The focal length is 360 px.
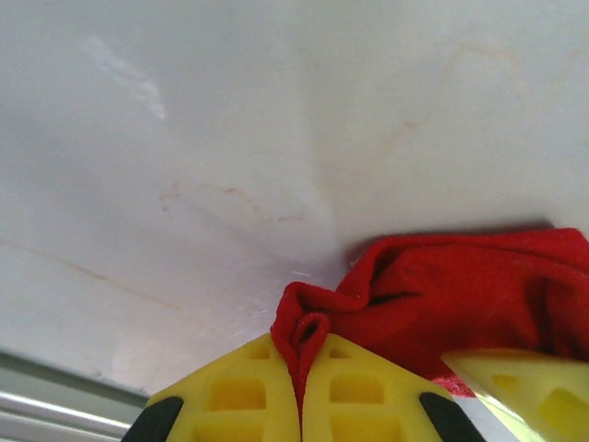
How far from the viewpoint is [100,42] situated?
0.066 metres

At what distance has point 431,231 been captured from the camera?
0.104 m

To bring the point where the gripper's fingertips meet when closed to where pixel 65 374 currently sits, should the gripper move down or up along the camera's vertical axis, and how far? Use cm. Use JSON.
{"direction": "down", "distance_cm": 2.9}

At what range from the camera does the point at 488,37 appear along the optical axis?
70 millimetres

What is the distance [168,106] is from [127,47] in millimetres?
13

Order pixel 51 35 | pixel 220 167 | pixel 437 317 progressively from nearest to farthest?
pixel 51 35, pixel 220 167, pixel 437 317

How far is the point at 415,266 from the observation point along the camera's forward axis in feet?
0.336

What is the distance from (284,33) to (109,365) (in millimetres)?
133

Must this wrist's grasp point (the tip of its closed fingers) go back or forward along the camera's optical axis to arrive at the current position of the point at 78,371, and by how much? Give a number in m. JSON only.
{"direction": "forward", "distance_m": 0.046}

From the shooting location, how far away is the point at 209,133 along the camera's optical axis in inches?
3.11

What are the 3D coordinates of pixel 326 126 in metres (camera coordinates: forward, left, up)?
(0.080, -0.007, 0.021)

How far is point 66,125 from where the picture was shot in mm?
75

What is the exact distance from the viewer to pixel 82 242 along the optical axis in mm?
96

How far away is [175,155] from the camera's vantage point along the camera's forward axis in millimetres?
82

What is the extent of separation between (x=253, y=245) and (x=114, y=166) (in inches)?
1.59

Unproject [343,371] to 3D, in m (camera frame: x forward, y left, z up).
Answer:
(0.071, -0.010, -0.030)

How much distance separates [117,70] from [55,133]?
0.021 meters

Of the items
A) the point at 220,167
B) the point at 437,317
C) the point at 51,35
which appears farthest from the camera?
the point at 437,317

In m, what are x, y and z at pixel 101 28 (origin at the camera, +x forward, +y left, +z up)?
(0.064, 0.035, 0.035)

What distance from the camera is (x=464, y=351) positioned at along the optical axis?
0.110m

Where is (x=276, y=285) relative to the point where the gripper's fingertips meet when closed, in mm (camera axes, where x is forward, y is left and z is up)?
(20, 7, 14)

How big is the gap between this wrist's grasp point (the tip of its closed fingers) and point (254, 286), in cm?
2.8

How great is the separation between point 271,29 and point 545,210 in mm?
89

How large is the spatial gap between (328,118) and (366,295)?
0.164ft

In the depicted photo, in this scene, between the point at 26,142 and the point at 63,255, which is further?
the point at 63,255

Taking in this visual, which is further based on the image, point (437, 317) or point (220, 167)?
point (437, 317)
